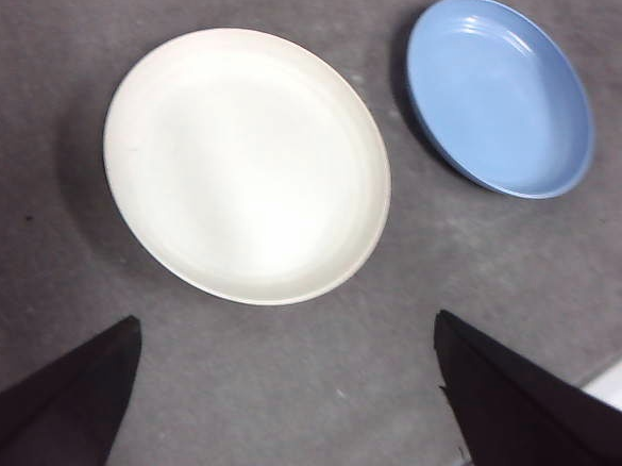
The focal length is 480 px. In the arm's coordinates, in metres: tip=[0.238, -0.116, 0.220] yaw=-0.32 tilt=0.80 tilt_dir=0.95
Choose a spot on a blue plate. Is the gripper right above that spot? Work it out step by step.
Blue plate: at (500, 98)
Spot straight below the gripper: (197, 379)
Error right in the picture ≈ 0.267 m
Error up in the picture ≈ 0.257 m
Picture right, in the arm's axes = (cos(yaw), sin(yaw)) = (cos(-0.32), sin(-0.32)) = (0.949, -0.315)
Picture up, in the arm's axes = (-sin(yaw), cos(yaw)) = (0.315, 0.949)
Move = error right * picture right + error up * picture up = 0.267 * (0.949, -0.315) + 0.257 * (0.315, 0.949) = (0.334, 0.160) m
New position = tip + move = (0.238, -0.116) + (0.334, 0.160) = (0.572, 0.044) m
Length of the move = sqrt(0.334^2 + 0.160^2) = 0.370 m
Lined up (within 0.02 m)? 0.370 >= 0.02, so no
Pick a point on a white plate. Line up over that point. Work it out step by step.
White plate: at (247, 162)
Spot straight below the gripper: (197, 379)
Error right in the picture ≈ 0.023 m
Error up in the picture ≈ 0.149 m
Picture right, in the arm's axes = (cos(yaw), sin(yaw)) = (cos(-0.32), sin(-0.32)) = (0.949, -0.315)
Picture up, in the arm's axes = (-sin(yaw), cos(yaw)) = (0.315, 0.949)
Move = error right * picture right + error up * picture up = 0.023 * (0.949, -0.315) + 0.149 * (0.315, 0.949) = (0.069, 0.134) m
New position = tip + move = (0.238, -0.116) + (0.069, 0.134) = (0.307, 0.018) m
Length of the move = sqrt(0.069^2 + 0.134^2) = 0.151 m
Lined up already (within 0.02 m)? 0.151 >= 0.02, so no
